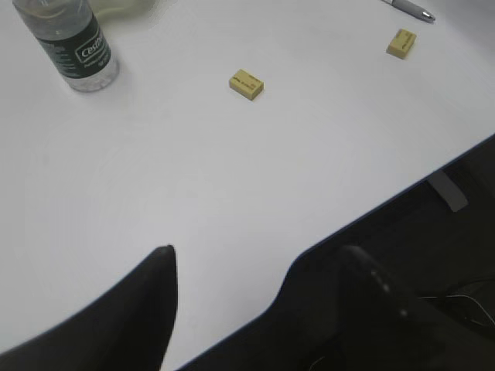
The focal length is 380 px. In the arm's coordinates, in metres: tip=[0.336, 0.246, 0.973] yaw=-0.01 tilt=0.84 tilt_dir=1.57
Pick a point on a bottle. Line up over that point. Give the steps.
Bottle: pixel (64, 26)
Where the gripper would land: (253, 357)
Offset right in the picture ≈ -0.168 m
Offset up in the picture ≈ 0.244 m
Picture right, in the arm's axes = (cos(yaw), sin(yaw)) = (cos(-0.01), sin(-0.01)) = (1.000, -0.010)
Picture up, in the arm's axes = (-sin(yaw), cos(yaw)) = (0.010, 1.000)
Move = offset right * picture right + offset up * picture up = -0.168 * (1.000, -0.010) + 0.244 * (0.010, 1.000) = (-0.166, 0.246) m
New position = tip + move = (0.336, 0.246) + (-0.166, 0.246) = (0.170, 0.492) m
Distance to move = sqrt((-0.166)^2 + 0.246^2) = 0.297 m
Lined up to begin with (within 0.02 m)? 0.297 >= 0.02, so no
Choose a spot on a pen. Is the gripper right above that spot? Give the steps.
Pen: pixel (418, 11)
Where the gripper would land: (253, 357)
Offset right in the picture ≈ 0.192 m
Offset up in the picture ≈ 0.353 m
Picture right, in the arm's axes = (cos(yaw), sin(yaw)) = (cos(-0.01), sin(-0.01)) = (1.000, -0.010)
Picture up, in the arm's axes = (-sin(yaw), cos(yaw)) = (0.010, 1.000)
Move = offset right * picture right + offset up * picture up = 0.192 * (1.000, -0.010) + 0.353 * (0.010, 1.000) = (0.196, 0.351) m
New position = tip + move = (0.336, 0.246) + (0.196, 0.351) = (0.532, 0.597) m
Distance to move = sqrt(0.196^2 + 0.351^2) = 0.402 m
Lined up (within 0.02 m)? 0.402 >= 0.02, so no
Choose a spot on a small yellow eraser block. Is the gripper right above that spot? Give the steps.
Small yellow eraser block: pixel (243, 83)
Where the gripper would land: (253, 357)
Offset right in the picture ≈ -0.012 m
Offset up in the picture ≈ 0.244 m
Picture right, in the arm's axes = (cos(yaw), sin(yaw)) = (cos(-0.01), sin(-0.01)) = (1.000, -0.010)
Picture up, in the arm's axes = (-sin(yaw), cos(yaw)) = (0.010, 1.000)
Move = offset right * picture right + offset up * picture up = -0.012 * (1.000, -0.010) + 0.244 * (0.010, 1.000) = (-0.010, 0.244) m
New position = tip + move = (0.336, 0.246) + (-0.010, 0.244) = (0.326, 0.490) m
Distance to move = sqrt((-0.010)^2 + 0.244^2) = 0.244 m
Lined up (within 0.02 m)? 0.244 >= 0.02, so no
